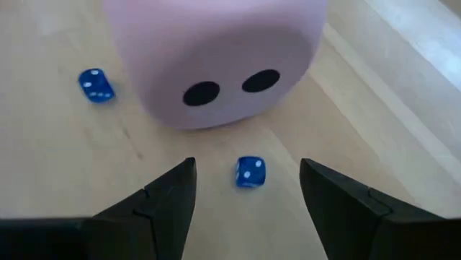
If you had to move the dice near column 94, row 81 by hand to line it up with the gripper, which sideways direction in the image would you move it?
Right
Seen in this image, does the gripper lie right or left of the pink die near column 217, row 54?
Right
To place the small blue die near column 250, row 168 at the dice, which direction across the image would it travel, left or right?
Left
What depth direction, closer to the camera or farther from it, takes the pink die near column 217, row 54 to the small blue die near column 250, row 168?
Farther
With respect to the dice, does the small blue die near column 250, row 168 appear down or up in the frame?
Down
